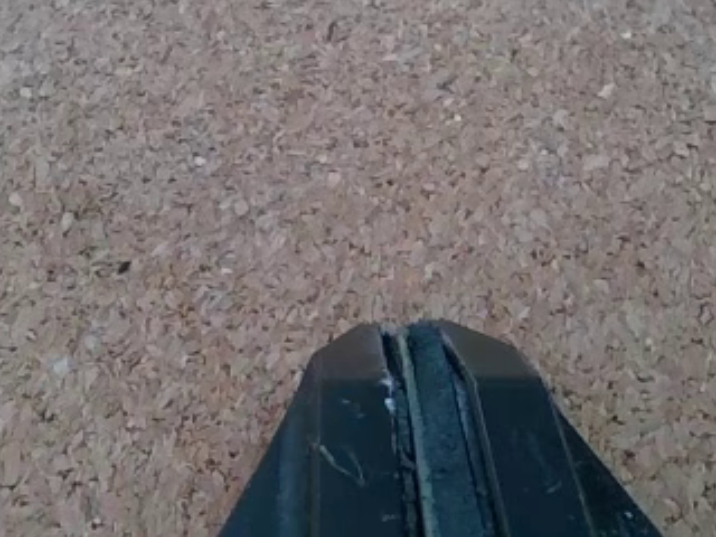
### Tell me the distance from the camera to the spot at pixel (99, 50). Roughly is fine. Write numbers in words.
Thirteen centimetres.

### Tell me the distance from the camera to the spot at pixel (482, 61). Roughly is fine. Write numbers in words.
Thirteen centimetres.

### Tell me the distance from the camera to the spot at pixel (88, 238). Roughly is fine. Write numbers in words.
Twelve centimetres.

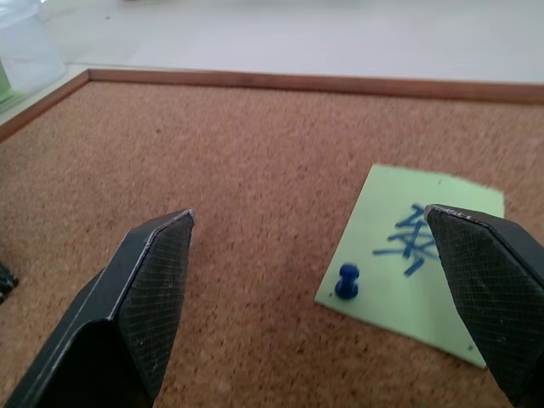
### Tell me the distance from the camera to the spot at pixel (281, 366). Roughly is fine. Write numbers in words.
Ten centimetres.

### Tell me the distance from the camera to the spot at pixel (297, 299). Roughly is fine. Write numbers in words.
Eleven centimetres.

### Tell me the distance from the camera to the spot at pixel (512, 204). Roughly is fine. Write numbers in words.
Thirteen centimetres.

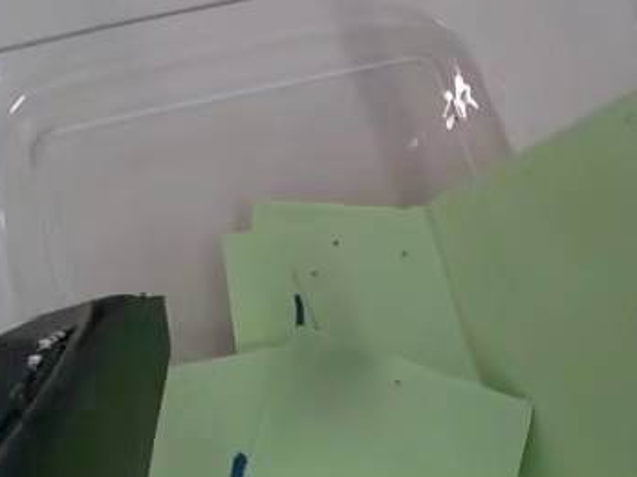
### Tell me the distance from the camera to the spot at pixel (209, 123). Roughly is fine. Write numbers in words.
Seventeen centimetres.

### Tell me the distance from the camera to the spot at pixel (429, 421). Roughly is fine. Write numbers in words.
Fifteen centimetres.

### Tell me the distance from the camera to the spot at pixel (427, 366). Roughly is fine. Write numbers in words.
Sixteen centimetres.

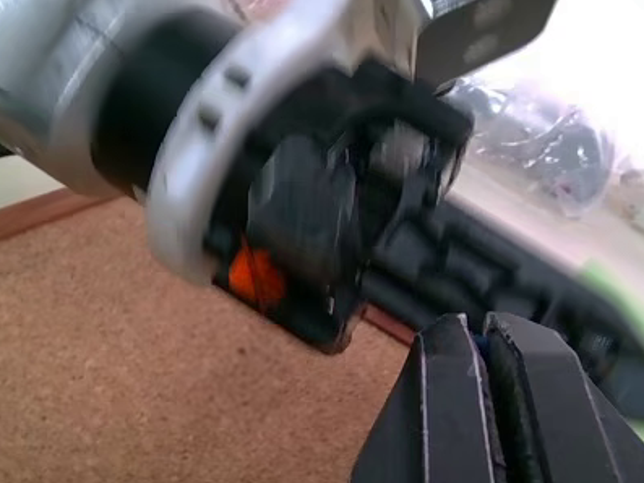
### Tell me the distance from the camera to the spot at pixel (172, 216). Roughly is fine. Write numbers in words.
Thirteen centimetres.

### Tell me the distance from the camera to the spot at pixel (150, 107). Roughly is fine. Write numbers in words.
Thirteen centimetres.

### Tell me the distance from the camera to the spot at pixel (630, 245). Roughly is fine. Write numbers in words.
Forty-three centimetres.

